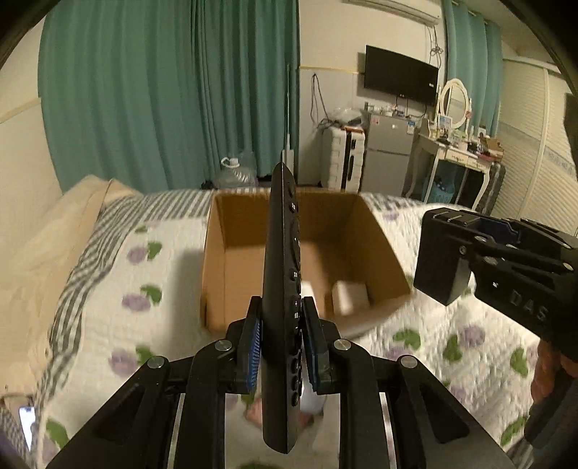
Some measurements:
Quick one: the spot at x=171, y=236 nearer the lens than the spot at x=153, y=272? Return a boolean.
false

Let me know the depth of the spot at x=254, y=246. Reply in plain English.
In camera coordinates, the spot at x=254, y=246 has a depth of 14.5 inches.

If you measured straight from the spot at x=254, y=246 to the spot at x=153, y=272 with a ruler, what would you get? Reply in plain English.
The 3D distance between the spot at x=254, y=246 and the spot at x=153, y=272 comes to 6.9 inches.

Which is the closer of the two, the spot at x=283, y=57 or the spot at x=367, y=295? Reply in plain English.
Of the spot at x=283, y=57 and the spot at x=367, y=295, the shallower in depth is the spot at x=367, y=295.

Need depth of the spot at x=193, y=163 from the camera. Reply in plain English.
The photo places the spot at x=193, y=163 at a depth of 69.3 inches.

